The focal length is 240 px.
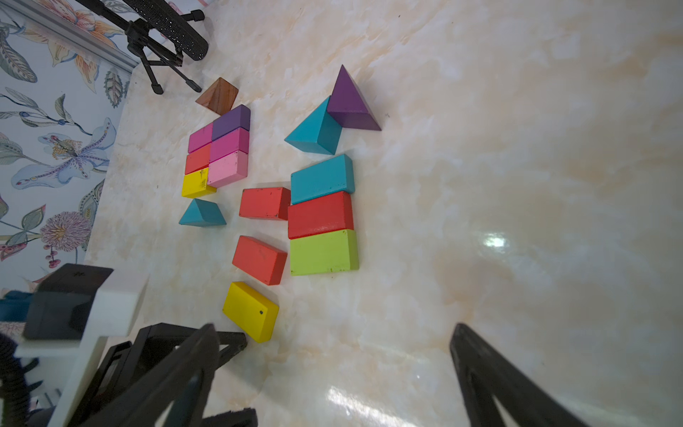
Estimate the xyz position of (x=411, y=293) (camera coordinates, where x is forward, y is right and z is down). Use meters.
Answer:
(0.169, 0.055, 0.058)

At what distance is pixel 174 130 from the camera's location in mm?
435

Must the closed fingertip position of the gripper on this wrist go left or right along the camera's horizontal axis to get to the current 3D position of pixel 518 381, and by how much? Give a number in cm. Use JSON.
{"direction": "right", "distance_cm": 5.0}

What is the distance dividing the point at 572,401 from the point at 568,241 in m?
0.074

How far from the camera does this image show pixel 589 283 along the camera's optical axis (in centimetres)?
12.4

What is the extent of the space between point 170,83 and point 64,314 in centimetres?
50.4

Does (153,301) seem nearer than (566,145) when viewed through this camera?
No

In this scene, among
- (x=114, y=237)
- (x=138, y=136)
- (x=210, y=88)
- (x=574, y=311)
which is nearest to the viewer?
(x=574, y=311)

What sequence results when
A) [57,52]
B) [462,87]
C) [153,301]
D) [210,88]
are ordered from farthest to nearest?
1. [57,52]
2. [153,301]
3. [210,88]
4. [462,87]

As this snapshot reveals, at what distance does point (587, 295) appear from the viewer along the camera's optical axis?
124 mm

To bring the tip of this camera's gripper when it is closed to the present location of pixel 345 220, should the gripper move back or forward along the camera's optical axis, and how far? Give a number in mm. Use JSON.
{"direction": "forward", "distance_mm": 97}

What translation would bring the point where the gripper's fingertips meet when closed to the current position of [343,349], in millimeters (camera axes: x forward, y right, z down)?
(92, 7, 55)

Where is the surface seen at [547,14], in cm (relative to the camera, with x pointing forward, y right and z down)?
(15.9, 14.3, -11.8)

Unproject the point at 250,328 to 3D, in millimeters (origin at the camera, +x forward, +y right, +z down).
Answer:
(222, -77, 107)

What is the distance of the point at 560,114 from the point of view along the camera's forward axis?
5.68 inches

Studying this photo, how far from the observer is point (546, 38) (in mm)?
156

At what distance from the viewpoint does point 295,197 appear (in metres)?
0.224

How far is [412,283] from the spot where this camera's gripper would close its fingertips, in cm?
9.3

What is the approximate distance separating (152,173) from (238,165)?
0.916ft

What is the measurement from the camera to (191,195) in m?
0.336

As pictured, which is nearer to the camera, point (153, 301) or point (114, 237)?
point (153, 301)

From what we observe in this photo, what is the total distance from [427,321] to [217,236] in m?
0.255

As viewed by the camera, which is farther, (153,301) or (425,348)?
(153,301)

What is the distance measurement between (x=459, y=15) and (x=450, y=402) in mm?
259

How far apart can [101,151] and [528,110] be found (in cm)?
91.0

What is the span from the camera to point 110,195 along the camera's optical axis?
0.550 metres

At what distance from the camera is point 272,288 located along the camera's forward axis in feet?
0.780
